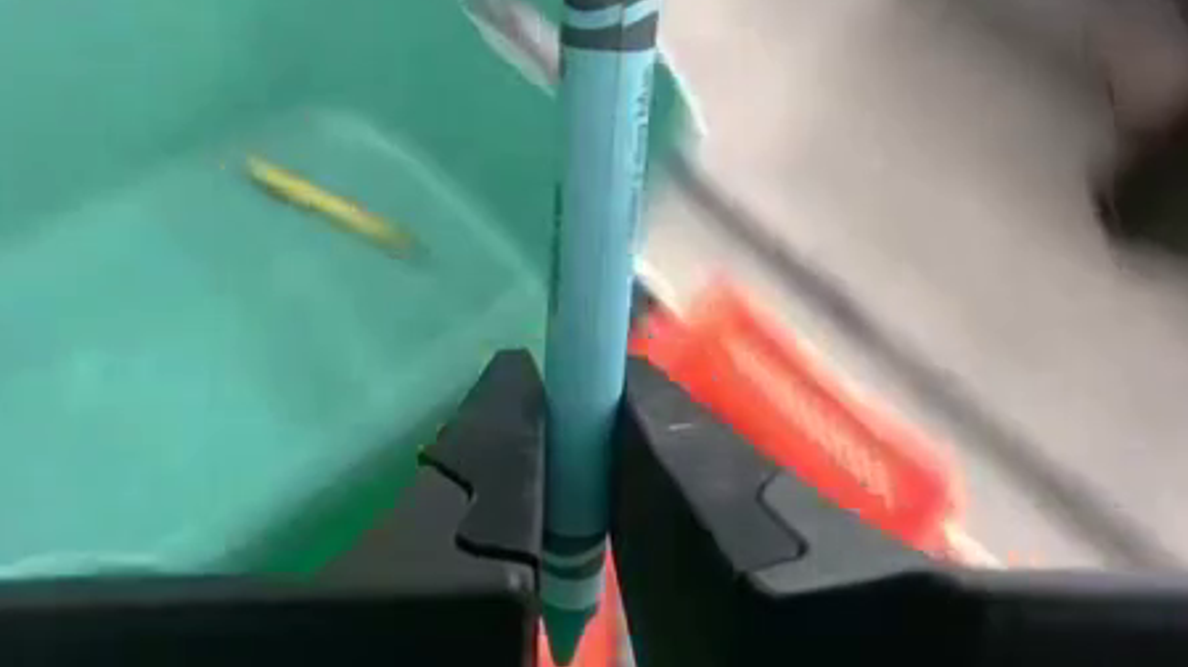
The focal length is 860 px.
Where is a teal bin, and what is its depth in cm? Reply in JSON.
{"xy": [54, 361], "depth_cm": 29.9}
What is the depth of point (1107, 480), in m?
1.54
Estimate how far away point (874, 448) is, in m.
0.30
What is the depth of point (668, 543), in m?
0.07
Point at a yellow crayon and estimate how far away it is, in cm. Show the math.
Location: (289, 186)
Endpoints: (248, 167), (415, 248)
Apparent span = √((415 - 248)² + (248 - 167)²) = 186 px
True span ≈ 8.1 cm
Depth = focal length × true span / apparent span = 860 × 8.1 / 186 = 37.5 cm
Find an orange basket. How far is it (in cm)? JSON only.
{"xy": [723, 348], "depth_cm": 33.2}
